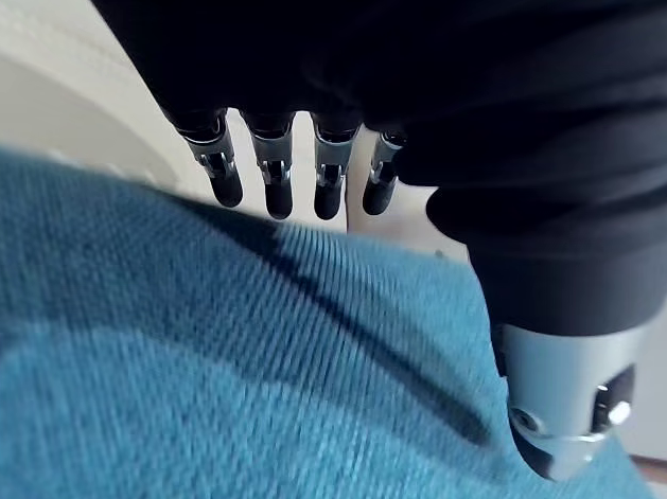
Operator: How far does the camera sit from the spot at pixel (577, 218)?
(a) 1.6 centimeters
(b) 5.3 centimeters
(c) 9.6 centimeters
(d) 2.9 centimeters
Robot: (b) 5.3 centimeters
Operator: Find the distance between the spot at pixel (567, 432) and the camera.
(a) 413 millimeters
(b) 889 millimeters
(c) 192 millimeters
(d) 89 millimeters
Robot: (d) 89 millimeters
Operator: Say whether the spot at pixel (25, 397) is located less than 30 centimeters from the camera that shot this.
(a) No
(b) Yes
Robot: (b) Yes
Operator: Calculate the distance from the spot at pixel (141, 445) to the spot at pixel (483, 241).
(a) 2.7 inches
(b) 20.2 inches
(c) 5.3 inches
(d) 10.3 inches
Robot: (c) 5.3 inches
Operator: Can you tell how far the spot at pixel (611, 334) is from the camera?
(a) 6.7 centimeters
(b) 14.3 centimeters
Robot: (a) 6.7 centimeters
